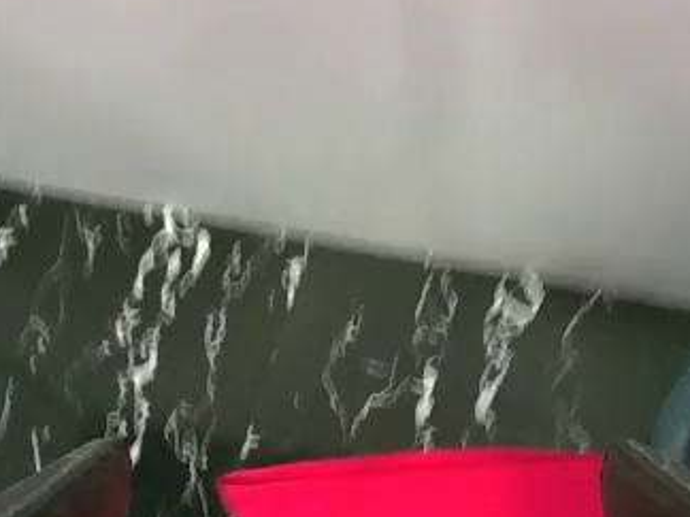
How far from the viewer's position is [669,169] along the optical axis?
13.46 inches

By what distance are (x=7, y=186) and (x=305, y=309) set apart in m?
0.23

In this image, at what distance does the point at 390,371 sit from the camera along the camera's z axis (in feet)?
1.53

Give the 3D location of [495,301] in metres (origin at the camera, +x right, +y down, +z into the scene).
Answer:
(0.086, 0.025, 0.473)

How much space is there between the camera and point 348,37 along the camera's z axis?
32.4 centimetres

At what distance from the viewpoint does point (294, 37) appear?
0.33 metres

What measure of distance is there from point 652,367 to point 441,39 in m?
0.23

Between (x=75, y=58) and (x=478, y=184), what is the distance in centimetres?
19.5

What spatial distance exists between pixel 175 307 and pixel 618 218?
26.5cm

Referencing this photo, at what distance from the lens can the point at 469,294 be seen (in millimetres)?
478

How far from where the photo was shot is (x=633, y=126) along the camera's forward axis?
12.73 inches

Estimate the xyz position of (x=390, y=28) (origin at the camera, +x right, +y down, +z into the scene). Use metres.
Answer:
(0.017, -0.082, 0.311)

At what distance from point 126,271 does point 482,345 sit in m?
0.23

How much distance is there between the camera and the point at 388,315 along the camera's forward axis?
0.48 meters

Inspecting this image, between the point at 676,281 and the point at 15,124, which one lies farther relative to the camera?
the point at 15,124

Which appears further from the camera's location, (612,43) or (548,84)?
(548,84)

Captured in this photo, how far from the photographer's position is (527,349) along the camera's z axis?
1.499 ft

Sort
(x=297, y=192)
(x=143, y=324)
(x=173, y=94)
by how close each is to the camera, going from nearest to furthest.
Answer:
(x=173, y=94)
(x=297, y=192)
(x=143, y=324)

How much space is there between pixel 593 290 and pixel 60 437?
1.052 ft

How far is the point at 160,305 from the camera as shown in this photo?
0.51 meters

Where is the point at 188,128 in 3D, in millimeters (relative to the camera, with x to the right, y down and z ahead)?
(-79, -64, 433)

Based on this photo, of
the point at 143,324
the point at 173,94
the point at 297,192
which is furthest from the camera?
the point at 143,324

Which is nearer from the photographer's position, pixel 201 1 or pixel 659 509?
pixel 659 509
